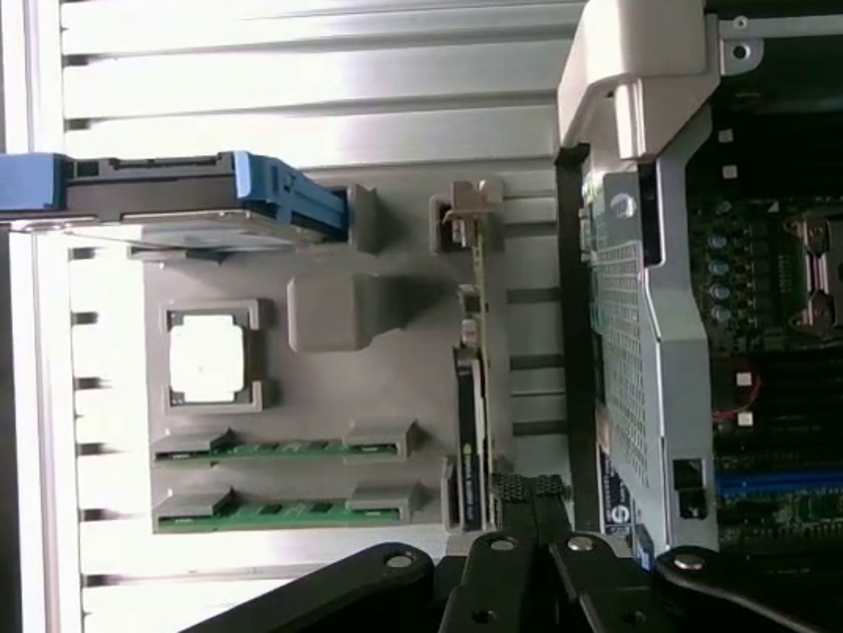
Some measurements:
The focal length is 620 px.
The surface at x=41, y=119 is 0.00 m above the table.
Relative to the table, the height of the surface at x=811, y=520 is 0.02 m.
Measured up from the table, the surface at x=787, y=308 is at 0.02 m.
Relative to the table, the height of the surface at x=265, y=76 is 0.00 m.
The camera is 0.37 m above the table.
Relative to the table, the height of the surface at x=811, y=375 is 0.02 m.
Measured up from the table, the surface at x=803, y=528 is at 0.02 m.
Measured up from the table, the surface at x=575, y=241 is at 0.02 m.
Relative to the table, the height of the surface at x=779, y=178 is 0.02 m.
